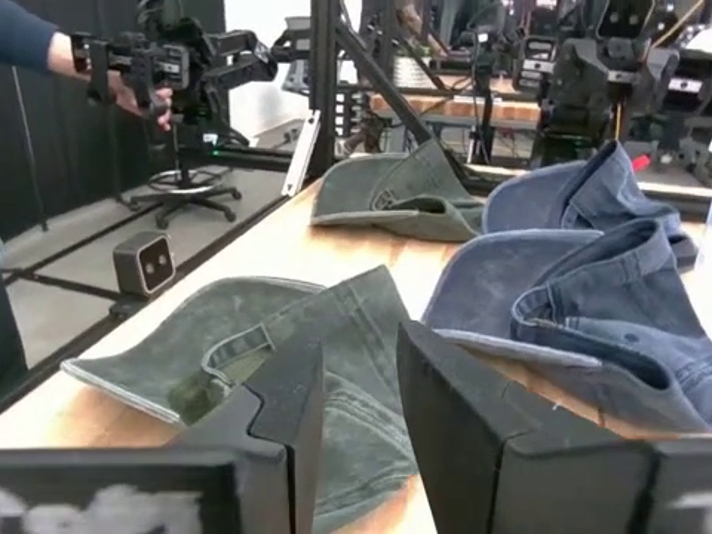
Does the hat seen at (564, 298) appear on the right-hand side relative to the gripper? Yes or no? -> yes
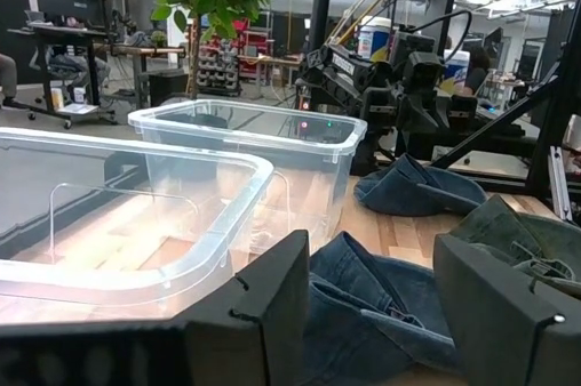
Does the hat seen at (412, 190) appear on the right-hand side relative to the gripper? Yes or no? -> yes
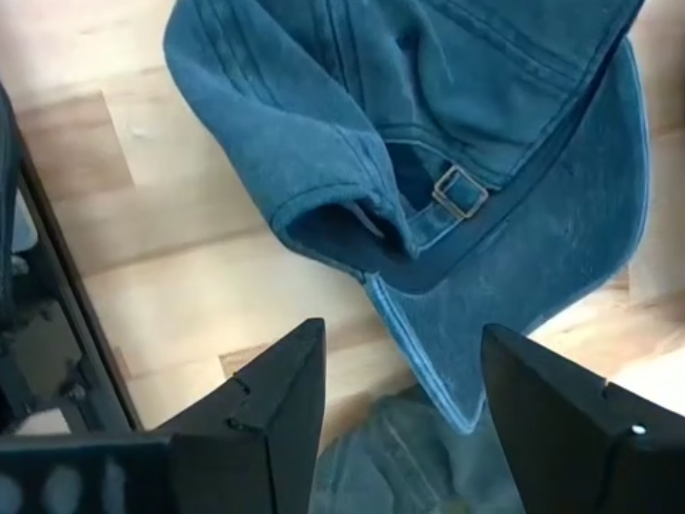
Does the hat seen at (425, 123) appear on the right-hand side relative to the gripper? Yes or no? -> yes
